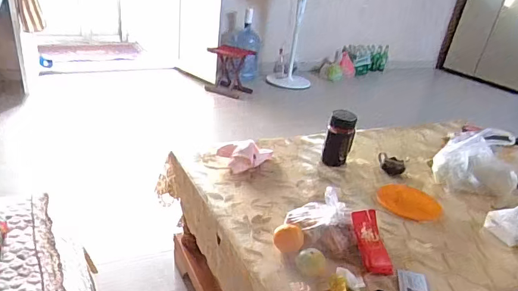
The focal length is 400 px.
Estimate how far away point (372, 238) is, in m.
0.841
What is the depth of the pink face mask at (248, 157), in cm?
119.5
